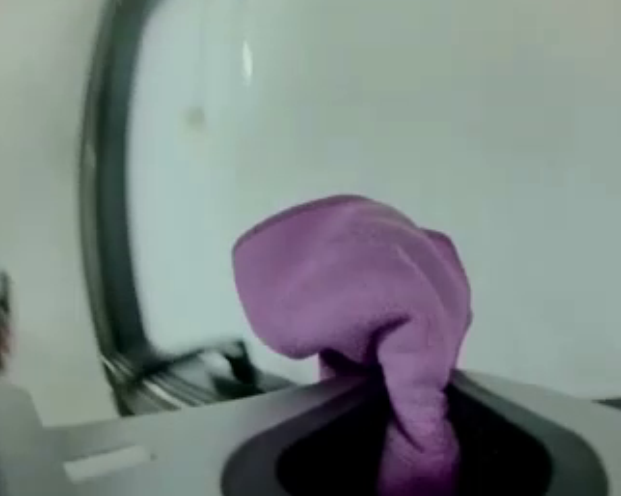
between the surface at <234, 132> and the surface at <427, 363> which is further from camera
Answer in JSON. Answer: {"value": "surface at <234, 132>"}
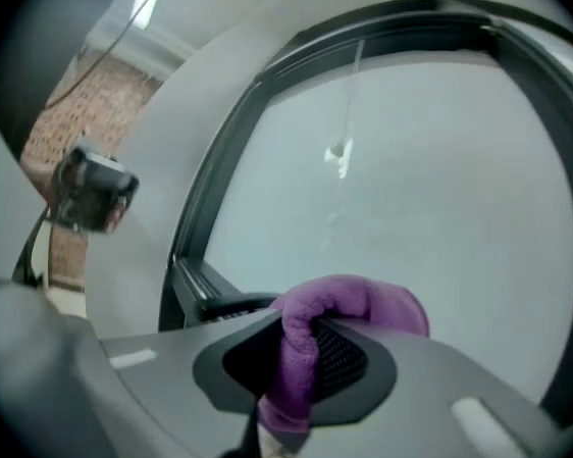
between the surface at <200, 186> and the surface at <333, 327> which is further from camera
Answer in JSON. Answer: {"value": "surface at <200, 186>"}
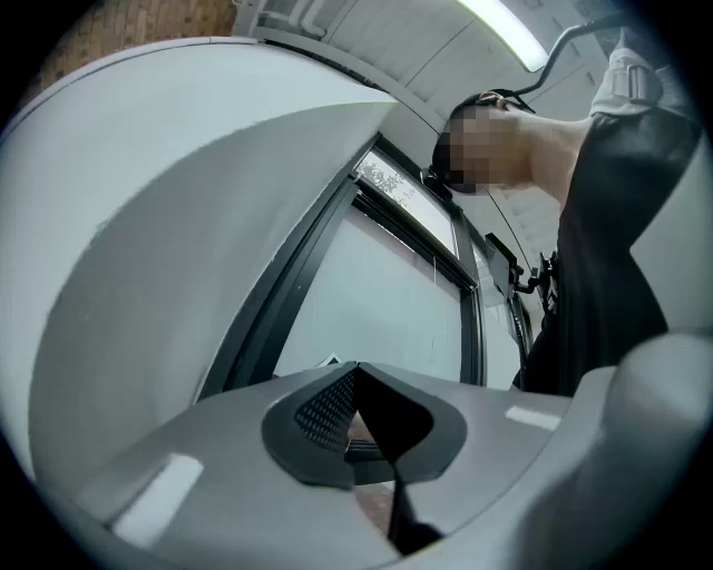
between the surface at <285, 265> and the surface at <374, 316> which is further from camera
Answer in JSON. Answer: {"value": "surface at <374, 316>"}
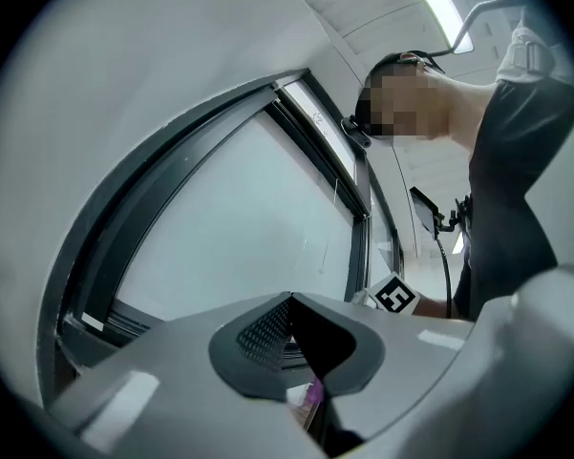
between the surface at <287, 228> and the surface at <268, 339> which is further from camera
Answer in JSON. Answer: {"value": "surface at <287, 228>"}
